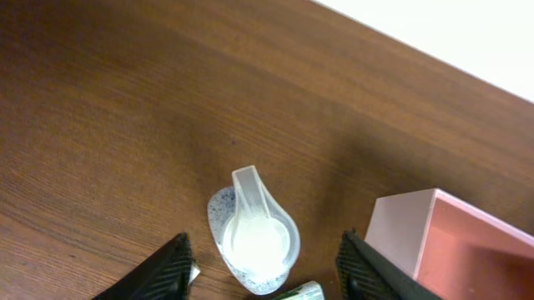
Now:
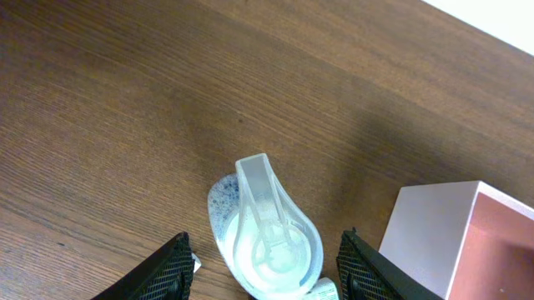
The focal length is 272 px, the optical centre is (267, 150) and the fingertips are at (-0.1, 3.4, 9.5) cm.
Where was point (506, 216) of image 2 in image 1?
[465, 220]
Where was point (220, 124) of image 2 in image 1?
[216, 146]
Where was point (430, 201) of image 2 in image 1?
[399, 208]
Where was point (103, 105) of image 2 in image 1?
[112, 131]
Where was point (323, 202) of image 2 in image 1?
[308, 214]
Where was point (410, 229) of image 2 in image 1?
[385, 235]
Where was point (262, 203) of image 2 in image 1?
[254, 208]
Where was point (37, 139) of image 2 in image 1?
[52, 162]
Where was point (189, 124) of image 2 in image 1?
[188, 146]
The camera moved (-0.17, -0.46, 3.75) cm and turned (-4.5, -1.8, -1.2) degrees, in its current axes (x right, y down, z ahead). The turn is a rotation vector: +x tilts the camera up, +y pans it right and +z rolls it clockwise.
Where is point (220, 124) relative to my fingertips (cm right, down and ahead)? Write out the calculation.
Same point in image 1: (216, 146)
Lens distortion: small
Corrected for the turn = (216, 146) rotated by (4.5, 1.8, 1.2) degrees = (225, 124)
Shift in x = 225 - 220 = 5 px, too small to triangulate
Depth ≈ 27.9 cm
Right of the camera = (x - centre x) × depth / focal length = (220 - 267) × 27.9 / 272 = -4.8 cm
Down from the camera = (y - centre y) × depth / focal length = (124 - 150) × 27.9 / 272 = -2.7 cm
Offset = (right, down, depth) - fingertips = (-4.8, -2.7, 27.9) - (-0.1, 3.4, 9.5) = (-4.7, -6.1, 18.4) cm
Between the fingers? no
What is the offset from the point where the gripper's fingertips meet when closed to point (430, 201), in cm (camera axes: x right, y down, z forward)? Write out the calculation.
Same point in image 1: (399, 208)
Lens distortion: small, but the parallax is too slight for a reliable depth
Depth ≈ 24.1 cm
Right of the camera ≈ 14.7 cm
Down from the camera ≈ 4.5 cm
Offset = (right, down, depth) - fingertips = (14.7, 4.5, 24.1) - (-0.1, 3.4, 9.5) = (14.8, 1.1, 14.6) cm
Between the fingers? no
